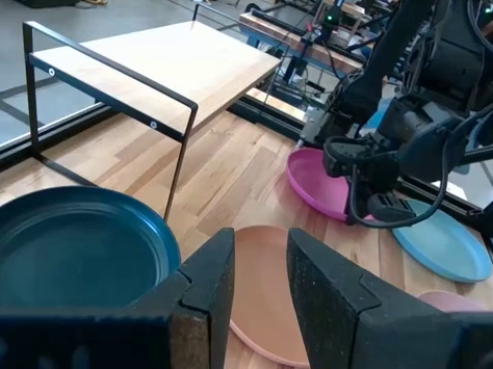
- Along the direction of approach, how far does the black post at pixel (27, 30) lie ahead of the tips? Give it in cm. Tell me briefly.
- Something like 27.6 cm.
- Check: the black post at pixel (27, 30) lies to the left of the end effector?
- yes
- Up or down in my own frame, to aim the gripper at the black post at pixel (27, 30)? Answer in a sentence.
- Move the gripper up.
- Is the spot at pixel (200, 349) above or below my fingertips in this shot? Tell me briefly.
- In the shot, the spot at pixel (200, 349) is below the fingertips.
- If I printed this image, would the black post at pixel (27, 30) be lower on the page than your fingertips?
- No.
